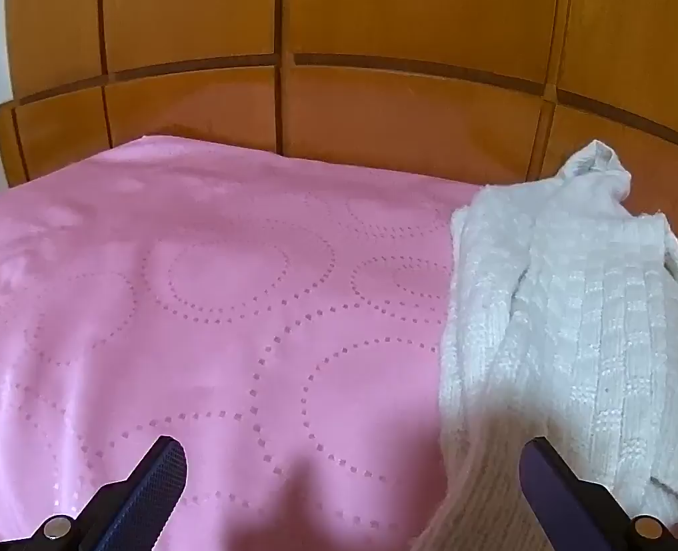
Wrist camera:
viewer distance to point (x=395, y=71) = 0.522 metres
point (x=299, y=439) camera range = 0.204 metres
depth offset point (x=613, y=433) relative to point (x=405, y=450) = -0.046 metres
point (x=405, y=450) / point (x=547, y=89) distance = 0.506 metres
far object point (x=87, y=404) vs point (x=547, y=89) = Point (x=547, y=89)
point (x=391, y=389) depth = 0.232 metres
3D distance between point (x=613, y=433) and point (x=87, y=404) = 0.295 metres
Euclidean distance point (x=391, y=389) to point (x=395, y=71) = 0.461 metres
